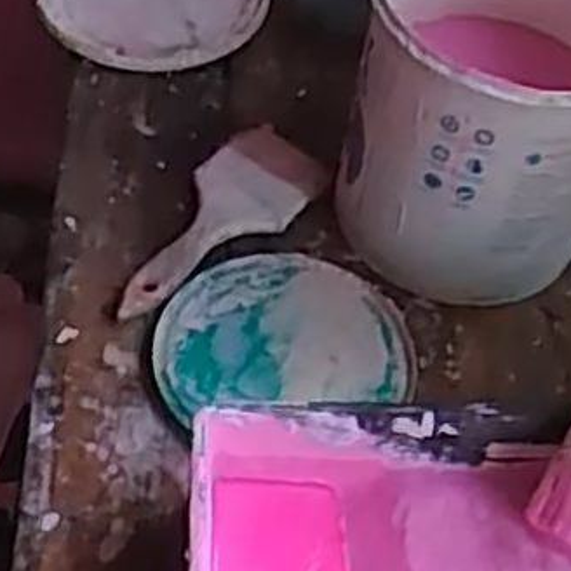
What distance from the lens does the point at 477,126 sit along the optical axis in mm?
660

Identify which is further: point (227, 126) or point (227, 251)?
point (227, 126)

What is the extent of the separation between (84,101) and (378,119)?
0.27 metres

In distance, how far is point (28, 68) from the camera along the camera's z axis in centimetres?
121.1

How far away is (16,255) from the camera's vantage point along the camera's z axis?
172.4 cm

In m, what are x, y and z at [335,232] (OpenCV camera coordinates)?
(0.034, -0.036, 0.806)

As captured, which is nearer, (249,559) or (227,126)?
(249,559)

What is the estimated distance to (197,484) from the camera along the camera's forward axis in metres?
0.58

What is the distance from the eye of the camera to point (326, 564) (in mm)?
622

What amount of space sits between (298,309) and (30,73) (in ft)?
1.95

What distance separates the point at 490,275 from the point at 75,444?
0.29m

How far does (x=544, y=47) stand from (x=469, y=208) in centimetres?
15.6

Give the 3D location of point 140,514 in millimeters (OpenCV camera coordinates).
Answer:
(-83, 131, 653)

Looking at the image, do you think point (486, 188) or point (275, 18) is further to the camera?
point (275, 18)

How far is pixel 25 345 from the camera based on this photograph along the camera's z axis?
163.9 cm

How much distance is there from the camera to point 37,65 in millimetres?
1193

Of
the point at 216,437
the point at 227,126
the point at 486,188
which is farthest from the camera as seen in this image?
the point at 227,126

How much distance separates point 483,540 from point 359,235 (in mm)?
245

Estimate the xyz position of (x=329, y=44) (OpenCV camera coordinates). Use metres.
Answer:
(0.034, -0.183, 0.900)

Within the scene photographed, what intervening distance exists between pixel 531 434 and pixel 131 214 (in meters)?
0.32

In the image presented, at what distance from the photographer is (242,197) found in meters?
0.79

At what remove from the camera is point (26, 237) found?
1.73m

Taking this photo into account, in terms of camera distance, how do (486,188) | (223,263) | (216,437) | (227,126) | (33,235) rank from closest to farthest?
(216,437), (486,188), (223,263), (227,126), (33,235)
